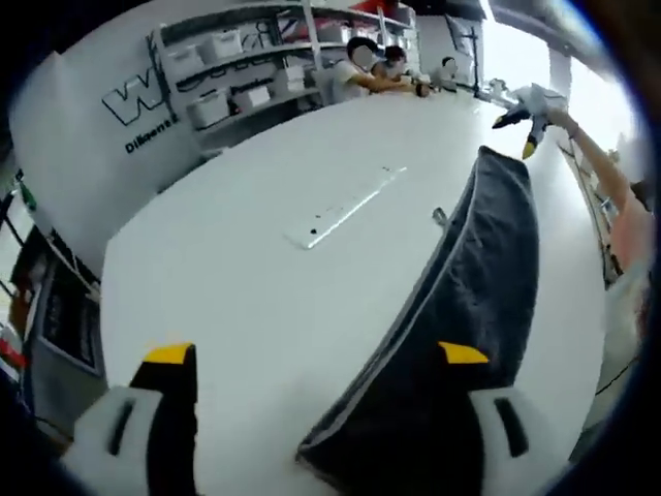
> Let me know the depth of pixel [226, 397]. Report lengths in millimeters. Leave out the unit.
186
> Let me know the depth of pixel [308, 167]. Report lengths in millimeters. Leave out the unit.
480
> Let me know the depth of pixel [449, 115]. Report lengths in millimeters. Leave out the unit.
721
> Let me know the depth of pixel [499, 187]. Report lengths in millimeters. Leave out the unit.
336
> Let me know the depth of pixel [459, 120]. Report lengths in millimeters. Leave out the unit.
670
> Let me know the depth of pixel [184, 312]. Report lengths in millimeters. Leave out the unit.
269
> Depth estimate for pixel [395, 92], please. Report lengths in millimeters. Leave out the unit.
1111
